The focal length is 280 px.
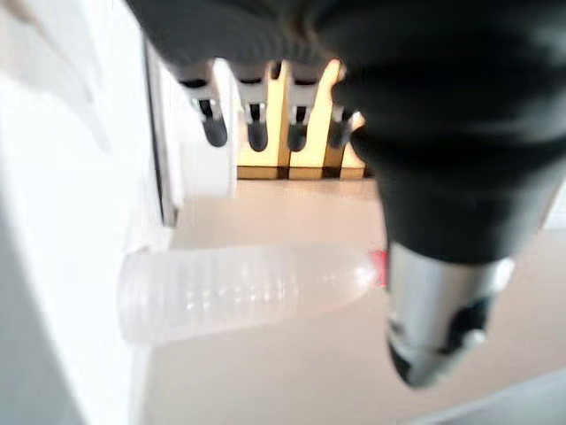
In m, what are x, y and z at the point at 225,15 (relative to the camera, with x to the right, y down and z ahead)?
(-0.015, -0.051, 0.067)

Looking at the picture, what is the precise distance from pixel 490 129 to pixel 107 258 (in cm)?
15.4

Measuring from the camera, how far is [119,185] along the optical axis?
0.159 metres

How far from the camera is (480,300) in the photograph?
0.237 feet

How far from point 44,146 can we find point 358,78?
0.090 metres

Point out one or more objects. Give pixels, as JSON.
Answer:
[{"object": "bottle", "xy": [248, 292]}]

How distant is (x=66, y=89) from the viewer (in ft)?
0.318

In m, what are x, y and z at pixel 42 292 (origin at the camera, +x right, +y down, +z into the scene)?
(-0.072, 0.019, 0.082)

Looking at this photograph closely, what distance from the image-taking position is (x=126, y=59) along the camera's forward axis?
19.0cm

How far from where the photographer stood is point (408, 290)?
0.265 ft

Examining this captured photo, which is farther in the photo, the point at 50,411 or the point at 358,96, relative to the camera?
the point at 50,411

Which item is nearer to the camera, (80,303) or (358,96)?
(358,96)

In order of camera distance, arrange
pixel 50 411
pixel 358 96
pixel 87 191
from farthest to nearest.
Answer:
pixel 87 191 > pixel 50 411 > pixel 358 96

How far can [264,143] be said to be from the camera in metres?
0.198

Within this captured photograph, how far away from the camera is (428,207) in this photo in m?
0.064

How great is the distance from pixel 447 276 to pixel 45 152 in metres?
0.119

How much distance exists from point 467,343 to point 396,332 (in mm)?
19

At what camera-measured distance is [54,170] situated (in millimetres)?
88
